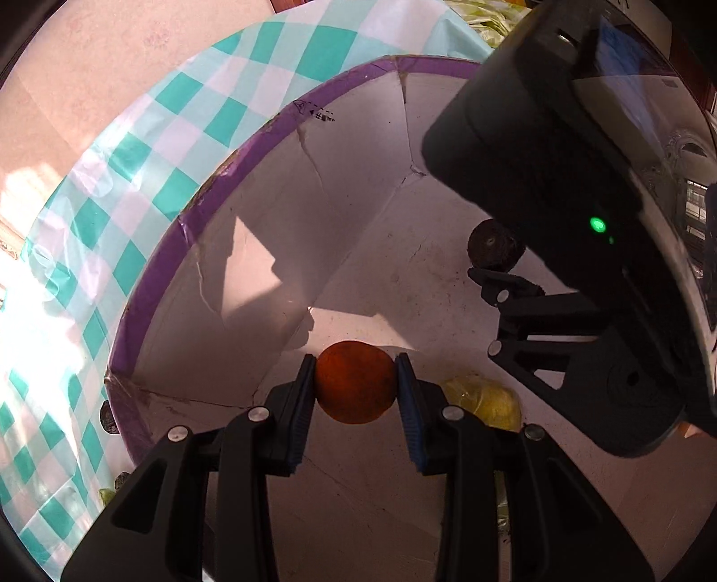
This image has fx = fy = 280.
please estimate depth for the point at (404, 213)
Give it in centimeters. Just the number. 21.1
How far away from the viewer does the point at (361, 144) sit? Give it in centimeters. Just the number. 16.7
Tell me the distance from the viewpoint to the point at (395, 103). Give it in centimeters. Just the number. 15.9
